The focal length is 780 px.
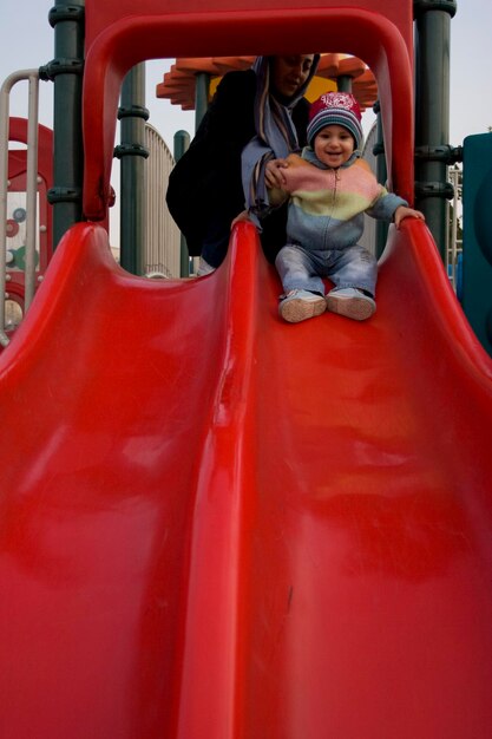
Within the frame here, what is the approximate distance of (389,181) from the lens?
267 centimetres

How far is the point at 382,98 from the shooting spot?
2734 mm

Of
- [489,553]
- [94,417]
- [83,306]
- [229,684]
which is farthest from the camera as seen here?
[83,306]

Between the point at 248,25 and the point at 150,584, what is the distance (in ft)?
6.18

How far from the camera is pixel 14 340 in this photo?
1.97 m

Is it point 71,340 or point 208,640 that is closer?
point 208,640

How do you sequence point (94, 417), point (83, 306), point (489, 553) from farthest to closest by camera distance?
point (83, 306) > point (94, 417) > point (489, 553)

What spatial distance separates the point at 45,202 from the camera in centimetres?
621

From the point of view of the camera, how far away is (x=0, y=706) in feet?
3.94

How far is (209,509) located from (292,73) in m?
2.17

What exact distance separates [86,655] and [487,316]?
2070mm

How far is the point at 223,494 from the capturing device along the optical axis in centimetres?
129

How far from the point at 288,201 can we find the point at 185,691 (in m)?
1.97

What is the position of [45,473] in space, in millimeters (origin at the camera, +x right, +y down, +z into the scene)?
(-429, 223, 1656)

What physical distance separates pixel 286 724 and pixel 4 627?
51 centimetres

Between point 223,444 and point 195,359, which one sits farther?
point 195,359

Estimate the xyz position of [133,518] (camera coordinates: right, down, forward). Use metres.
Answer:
(-0.22, 0.29, 1.50)

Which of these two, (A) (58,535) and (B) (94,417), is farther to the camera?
(B) (94,417)

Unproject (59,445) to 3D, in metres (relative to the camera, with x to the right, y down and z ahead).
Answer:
(-0.42, 0.17, 1.76)

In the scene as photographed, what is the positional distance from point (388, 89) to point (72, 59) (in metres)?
1.18

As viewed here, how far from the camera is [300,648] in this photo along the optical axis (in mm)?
1231

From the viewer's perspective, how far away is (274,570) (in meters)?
1.33

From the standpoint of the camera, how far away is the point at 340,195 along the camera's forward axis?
2.48 m
